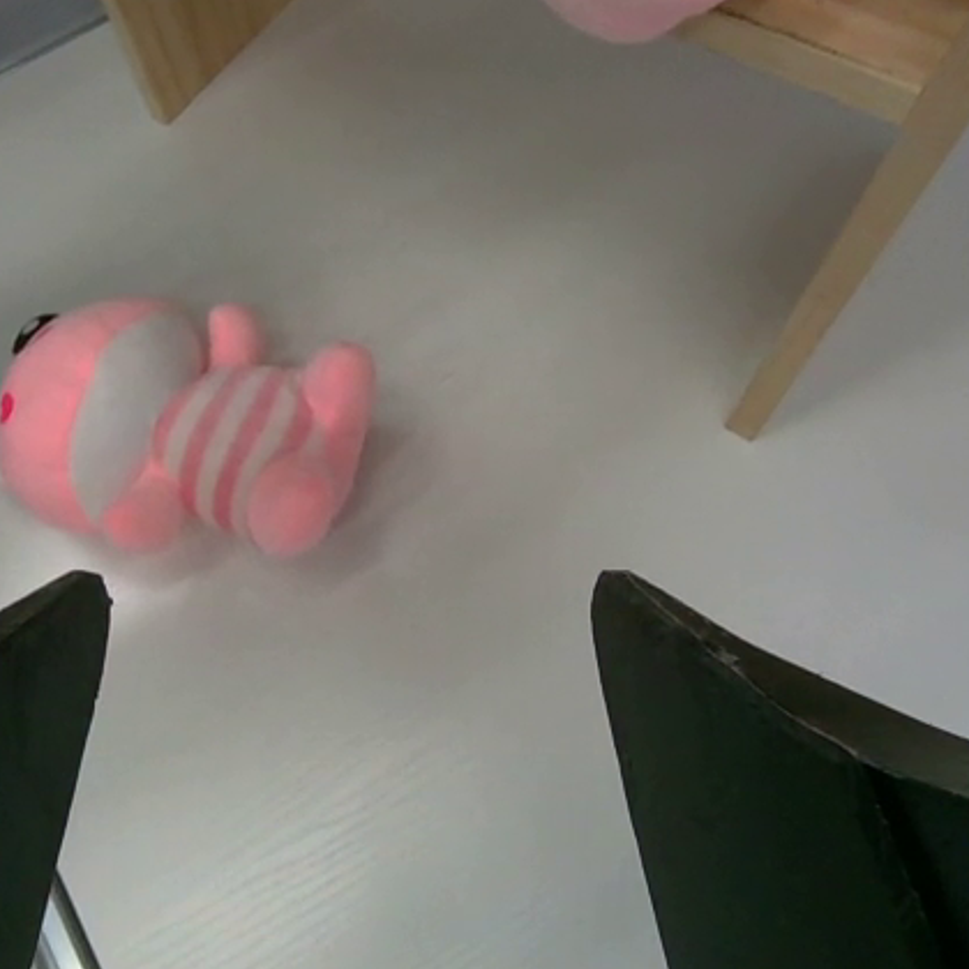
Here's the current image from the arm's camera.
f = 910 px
Determine the length of the pink pig @ x=128, y=430. Use mm. Digits only.
=> 161
Between the shelf board @ x=850, y=26 and the pink pig @ x=128, y=430, how far is it? Use mm. Digits only.
=> 298
